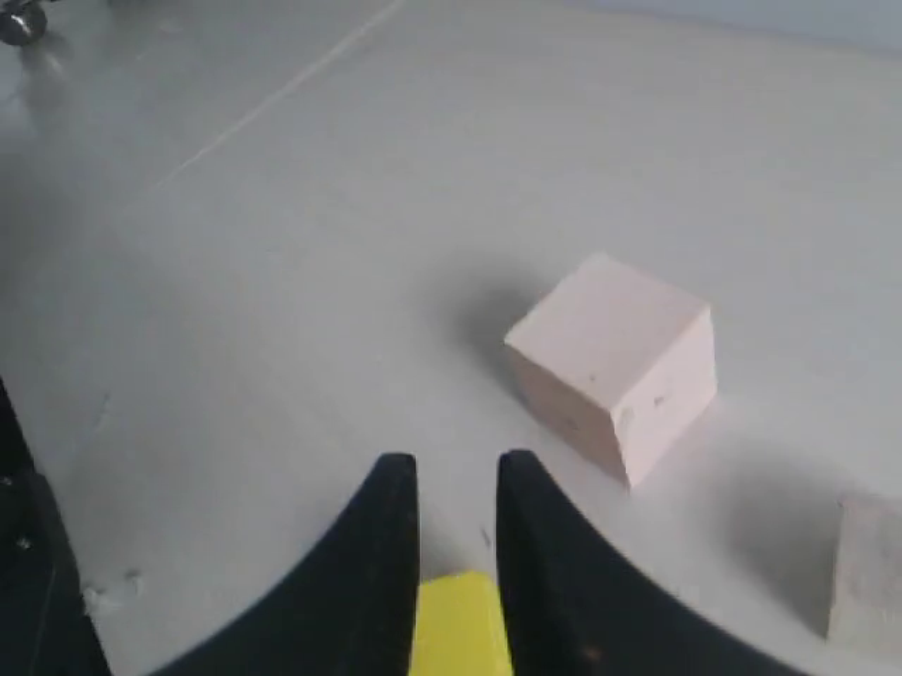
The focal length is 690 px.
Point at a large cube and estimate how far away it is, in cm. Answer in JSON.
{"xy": [612, 362], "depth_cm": 36.6}
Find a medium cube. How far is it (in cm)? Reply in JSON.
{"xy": [866, 569], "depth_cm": 29.7}
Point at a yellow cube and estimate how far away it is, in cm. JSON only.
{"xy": [455, 627], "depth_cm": 32.5}
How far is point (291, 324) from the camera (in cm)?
60.1
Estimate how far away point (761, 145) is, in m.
0.55
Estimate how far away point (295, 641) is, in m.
0.07
